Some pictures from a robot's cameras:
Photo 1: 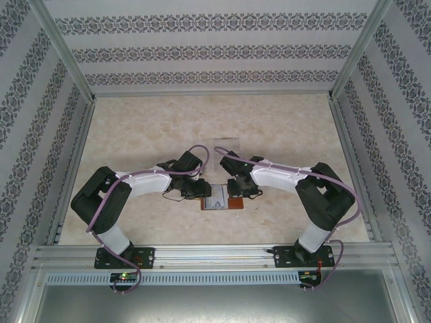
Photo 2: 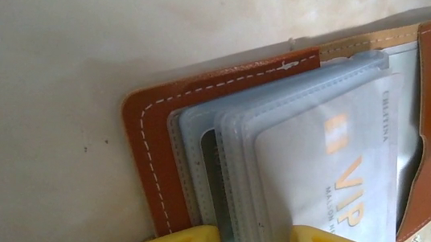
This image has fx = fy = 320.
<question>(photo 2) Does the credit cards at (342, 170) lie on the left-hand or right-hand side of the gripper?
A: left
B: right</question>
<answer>B</answer>
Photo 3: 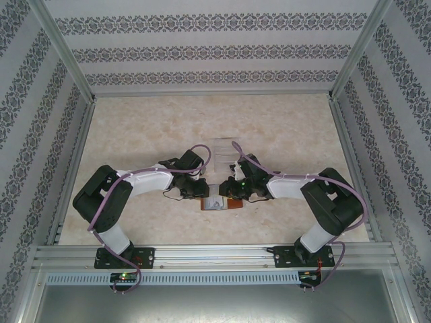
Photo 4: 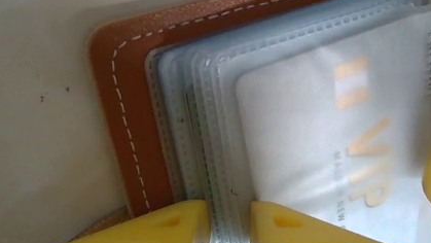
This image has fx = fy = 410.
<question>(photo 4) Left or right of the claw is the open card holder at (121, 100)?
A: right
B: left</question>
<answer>B</answer>
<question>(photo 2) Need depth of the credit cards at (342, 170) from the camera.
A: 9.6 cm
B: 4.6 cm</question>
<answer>A</answer>
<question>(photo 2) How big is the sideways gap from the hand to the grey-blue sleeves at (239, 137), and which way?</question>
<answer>left: 0.3 cm</answer>
